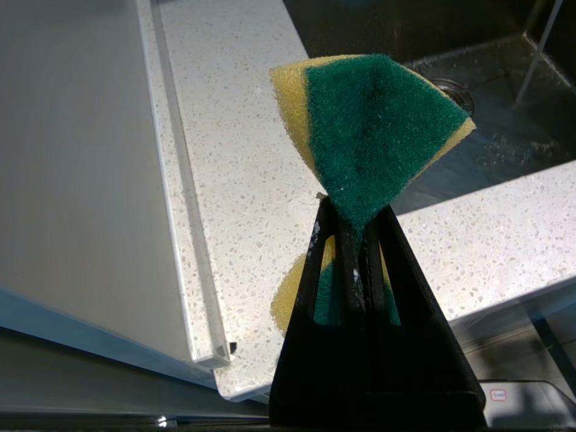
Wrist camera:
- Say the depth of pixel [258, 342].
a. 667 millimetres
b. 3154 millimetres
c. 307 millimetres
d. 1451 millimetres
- c. 307 millimetres
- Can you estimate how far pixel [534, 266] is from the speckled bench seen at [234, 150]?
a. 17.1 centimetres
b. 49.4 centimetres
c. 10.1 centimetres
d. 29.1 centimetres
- d. 29.1 centimetres
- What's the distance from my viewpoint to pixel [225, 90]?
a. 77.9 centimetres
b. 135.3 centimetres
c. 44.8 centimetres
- c. 44.8 centimetres
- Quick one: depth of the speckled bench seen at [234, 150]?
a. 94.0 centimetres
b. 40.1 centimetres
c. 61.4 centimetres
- b. 40.1 centimetres
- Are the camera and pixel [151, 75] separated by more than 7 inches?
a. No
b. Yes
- b. Yes
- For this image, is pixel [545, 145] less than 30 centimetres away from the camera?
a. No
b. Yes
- a. No
